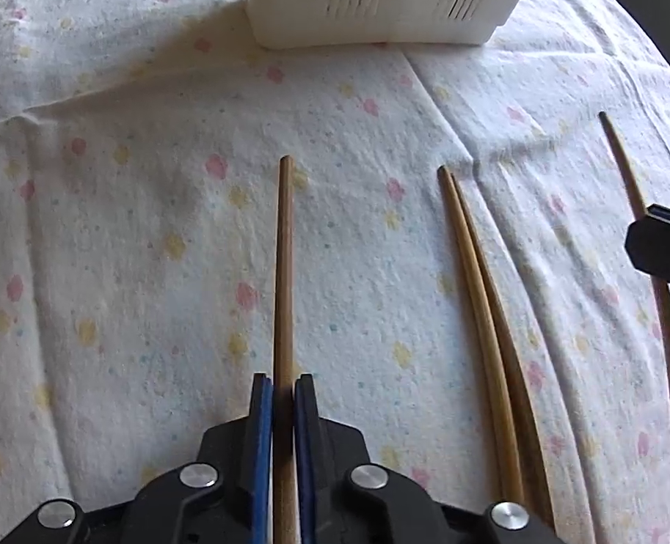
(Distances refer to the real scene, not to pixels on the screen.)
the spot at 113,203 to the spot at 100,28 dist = 10.4 cm
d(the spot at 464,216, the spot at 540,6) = 20.7 cm
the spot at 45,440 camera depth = 11.6 cm
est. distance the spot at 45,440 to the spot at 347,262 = 12.0 cm
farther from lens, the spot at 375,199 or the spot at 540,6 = the spot at 540,6
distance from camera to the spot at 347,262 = 15.8 cm
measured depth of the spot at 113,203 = 14.8 cm
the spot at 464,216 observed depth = 17.5 cm
